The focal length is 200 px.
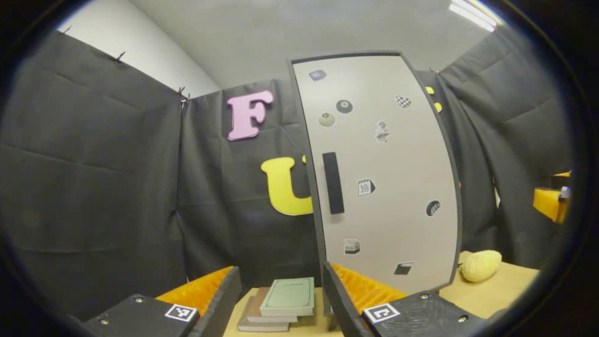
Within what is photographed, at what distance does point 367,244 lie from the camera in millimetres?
425

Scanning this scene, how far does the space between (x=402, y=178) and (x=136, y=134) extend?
1.22 m

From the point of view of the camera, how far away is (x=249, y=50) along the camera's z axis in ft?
7.11

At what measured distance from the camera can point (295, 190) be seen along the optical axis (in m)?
0.97

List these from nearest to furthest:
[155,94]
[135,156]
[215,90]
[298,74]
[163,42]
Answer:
1. [298,74]
2. [135,156]
3. [155,94]
4. [163,42]
5. [215,90]

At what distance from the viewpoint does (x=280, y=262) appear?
0.89m

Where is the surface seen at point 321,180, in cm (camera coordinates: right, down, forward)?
(5.5, 3.5, 48.0)

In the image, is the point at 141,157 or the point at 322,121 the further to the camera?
the point at 141,157

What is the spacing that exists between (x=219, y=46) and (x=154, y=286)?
2958 millimetres

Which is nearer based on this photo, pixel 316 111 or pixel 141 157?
pixel 316 111

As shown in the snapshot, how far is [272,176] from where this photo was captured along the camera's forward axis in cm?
98.5

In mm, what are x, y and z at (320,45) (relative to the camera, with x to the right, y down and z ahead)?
(336, -1910, 2139)

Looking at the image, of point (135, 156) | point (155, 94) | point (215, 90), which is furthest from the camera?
point (215, 90)

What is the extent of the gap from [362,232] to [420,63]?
3204mm

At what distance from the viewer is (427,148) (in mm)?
448

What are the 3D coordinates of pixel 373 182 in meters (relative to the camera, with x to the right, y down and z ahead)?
(0.186, 0.038, 0.459)

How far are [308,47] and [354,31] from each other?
70.4 centimetres

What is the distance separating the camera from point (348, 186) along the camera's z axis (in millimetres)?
467

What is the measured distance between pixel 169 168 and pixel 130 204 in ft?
1.29

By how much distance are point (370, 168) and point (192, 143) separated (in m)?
1.06

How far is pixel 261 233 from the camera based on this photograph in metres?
0.93

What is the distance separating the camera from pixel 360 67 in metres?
0.55
